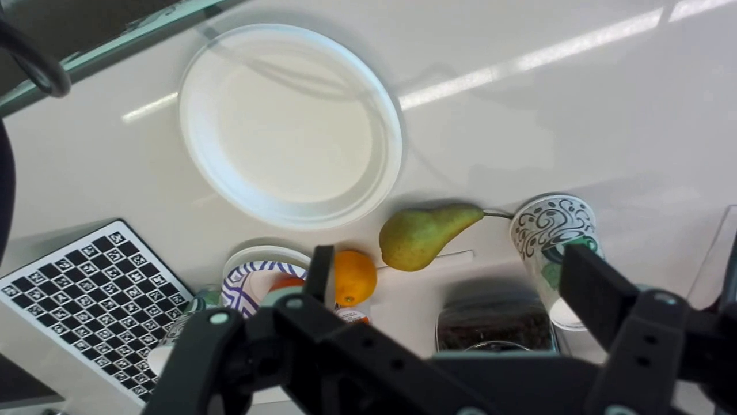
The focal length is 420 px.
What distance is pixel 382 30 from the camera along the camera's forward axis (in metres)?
0.362

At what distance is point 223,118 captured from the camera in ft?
1.404

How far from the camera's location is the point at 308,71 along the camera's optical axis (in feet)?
1.274

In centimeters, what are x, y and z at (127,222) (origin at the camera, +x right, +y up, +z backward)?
(-31.0, -1.6, -53.6)

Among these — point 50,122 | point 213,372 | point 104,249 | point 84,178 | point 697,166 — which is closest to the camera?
point 213,372

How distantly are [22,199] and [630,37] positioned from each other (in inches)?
27.04

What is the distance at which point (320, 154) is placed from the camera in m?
0.441

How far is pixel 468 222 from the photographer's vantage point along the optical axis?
17.76 inches

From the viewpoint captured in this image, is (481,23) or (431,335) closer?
(481,23)

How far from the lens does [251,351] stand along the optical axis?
0.361ft

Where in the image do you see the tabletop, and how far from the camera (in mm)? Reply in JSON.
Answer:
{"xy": [506, 144], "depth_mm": 412}

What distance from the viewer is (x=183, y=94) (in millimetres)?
398

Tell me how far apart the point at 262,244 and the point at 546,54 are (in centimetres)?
37.8

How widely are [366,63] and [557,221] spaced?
0.238m

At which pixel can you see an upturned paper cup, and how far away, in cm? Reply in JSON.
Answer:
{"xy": [551, 230], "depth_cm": 41.1}

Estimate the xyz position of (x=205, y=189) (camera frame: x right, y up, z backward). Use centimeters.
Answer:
(-19.3, 2.4, -49.0)

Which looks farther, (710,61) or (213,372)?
(710,61)

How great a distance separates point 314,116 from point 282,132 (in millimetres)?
40

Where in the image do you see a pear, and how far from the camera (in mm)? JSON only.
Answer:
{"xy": [420, 238], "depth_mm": 435}

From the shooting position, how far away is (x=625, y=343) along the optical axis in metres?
0.091
